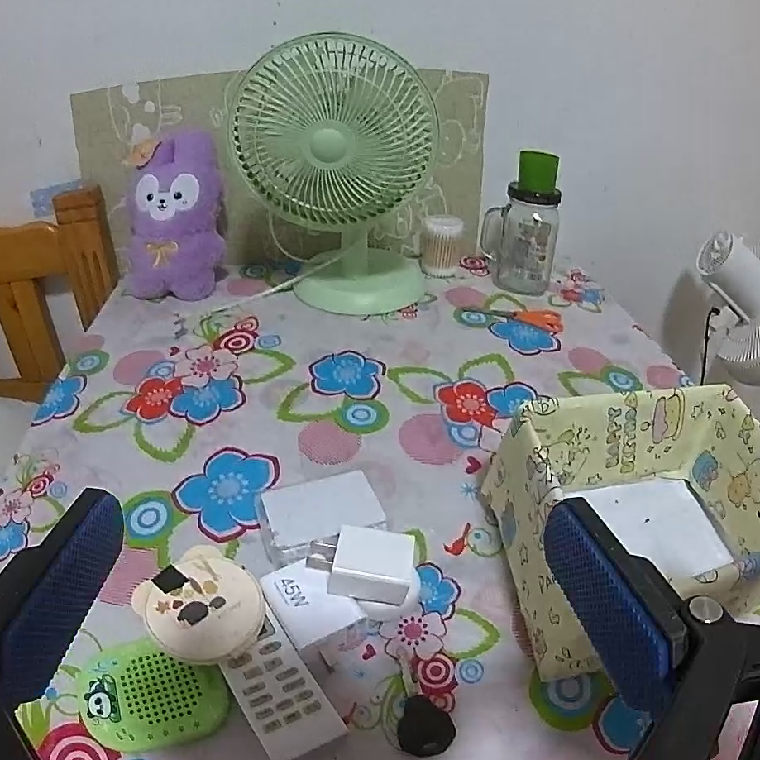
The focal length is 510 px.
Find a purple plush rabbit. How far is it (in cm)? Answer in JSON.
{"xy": [172, 226], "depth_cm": 61.8}
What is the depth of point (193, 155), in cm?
62.9
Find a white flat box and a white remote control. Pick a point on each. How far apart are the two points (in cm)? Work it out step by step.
White flat box: pixel (320, 501), depth ≈ 34.0 cm
White remote control: pixel (279, 691), depth ≈ 23.0 cm
Gap across the image ≈ 8.4 cm
Depth gap = 34.0 − 23.0 = 11.0 cm
Distance = √(gap across the image² + depth gap²) = √(8.4² + 11.0²) = 13.8 cm
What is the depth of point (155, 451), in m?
0.420
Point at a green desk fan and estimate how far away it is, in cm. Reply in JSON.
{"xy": [333, 167], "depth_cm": 48.2}
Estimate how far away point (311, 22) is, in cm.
58.4
